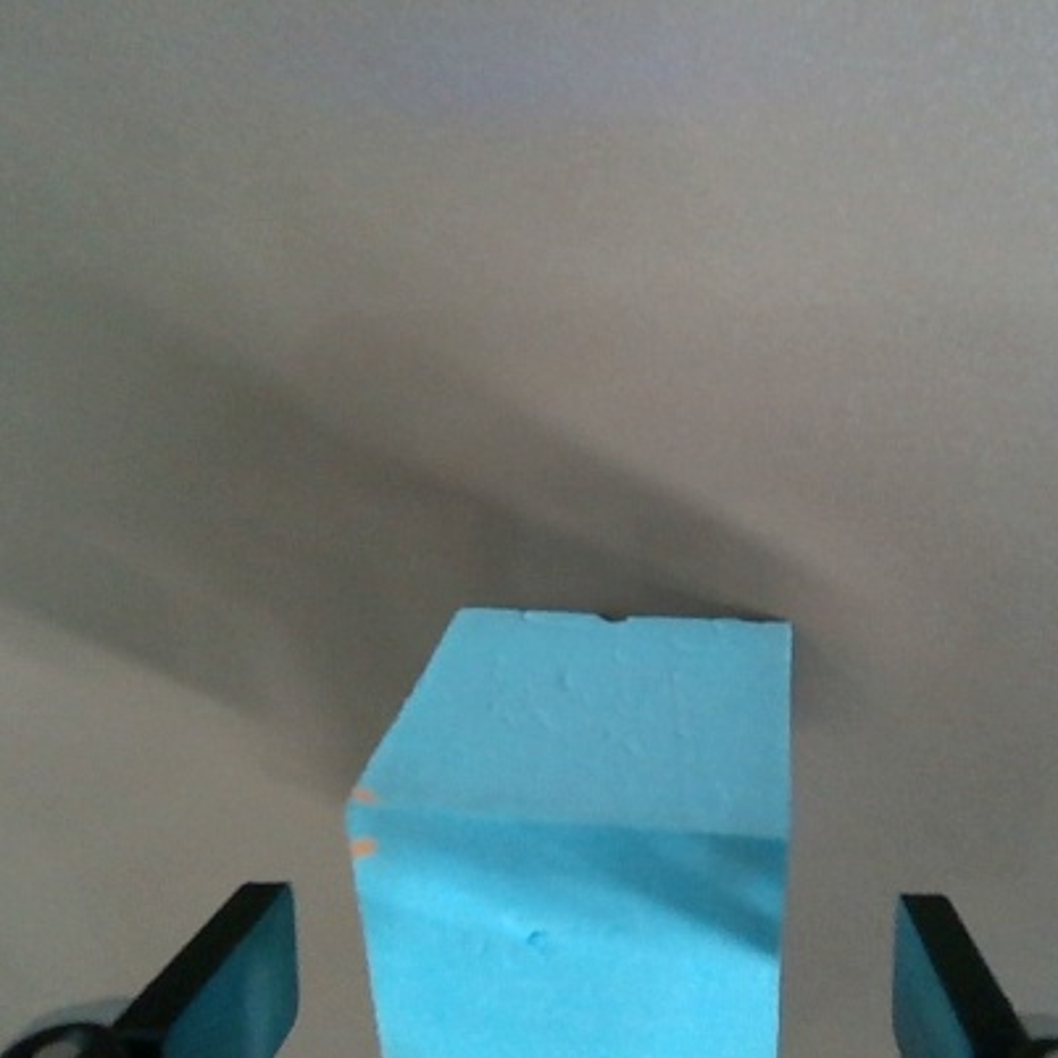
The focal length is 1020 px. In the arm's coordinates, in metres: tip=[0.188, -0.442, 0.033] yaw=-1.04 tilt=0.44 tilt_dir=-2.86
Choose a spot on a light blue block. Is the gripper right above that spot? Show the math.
Light blue block: pixel (577, 875)
Spot straight below the gripper: (596, 941)
Gap right in the picture ≈ 0.002 m
Gap up in the picture ≈ 0.033 m
Picture right, in the arm's axes = (cos(yaw), sin(yaw)) = (cos(-1.04), sin(-1.04)) = (0.506, -0.862)
Picture up, in the arm's axes = (-sin(yaw), cos(yaw)) = (0.862, 0.506)
Move = gap right × picture right + gap up × picture up = 0.002 × (0.506, -0.862) + 0.033 × (0.862, 0.506) = (0.029, 0.015) m
New position = tip + move = (0.188, -0.442) + (0.029, 0.015) = (0.217, -0.427) m
Distance to move = √(0.029² + 0.015²) = 0.033 m
Lined up (within 0.02 m)? 0.033 ≥ 0.02, so no
